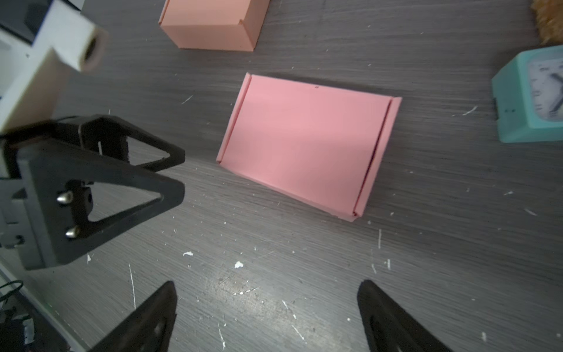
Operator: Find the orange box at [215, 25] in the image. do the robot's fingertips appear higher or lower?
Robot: The robot's fingertips are lower in the image.
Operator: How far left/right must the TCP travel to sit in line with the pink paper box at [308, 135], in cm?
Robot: Probably 3.9 centimetres to the right.
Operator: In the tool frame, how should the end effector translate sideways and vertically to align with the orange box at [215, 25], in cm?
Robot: Go 6.5 centimetres to the left and 13.9 centimetres up.
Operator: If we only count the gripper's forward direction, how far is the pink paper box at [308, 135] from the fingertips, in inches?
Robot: About 4.8 inches.
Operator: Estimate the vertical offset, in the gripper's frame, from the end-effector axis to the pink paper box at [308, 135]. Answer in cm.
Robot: It's 3.7 centimetres up in the gripper's frame.
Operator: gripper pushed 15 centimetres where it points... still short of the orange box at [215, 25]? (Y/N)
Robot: Y
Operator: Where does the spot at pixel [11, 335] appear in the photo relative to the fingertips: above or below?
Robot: In the photo, the spot at pixel [11, 335] is below the fingertips.
